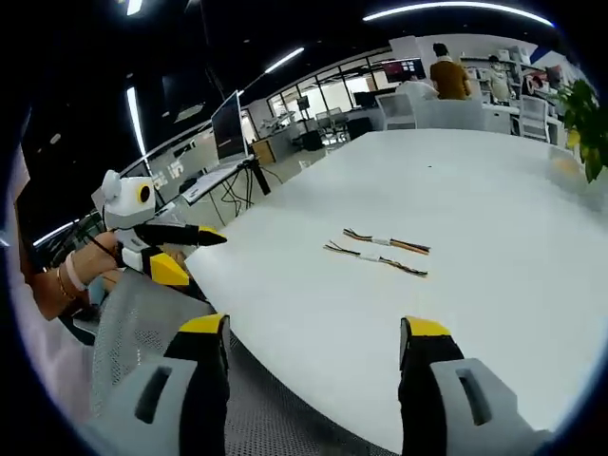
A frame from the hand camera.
Question: distance camera point (267, 316)
Answer: 265mm

Question: How much farther from the viewer is point (330, 142) than point (341, 159)?
Answer: 4042mm

Question: Who's closer to the camera, point (449, 232) or point (250, 282)?
Answer: point (449, 232)

Question: How distant is point (250, 282) from point (341, 159)?
Answer: 630mm

Question: How far from the camera would you say point (365, 73) is?
Answer: 4174mm

Question: I want to know how far point (197, 132) is from the camera.
Answer: 4383mm

Question: Estimate the real-world distance between point (449, 232) and point (330, 142).
Answer: 5107mm

Question: dist point (365, 73) to point (197, 132)?
Answer: 4975mm

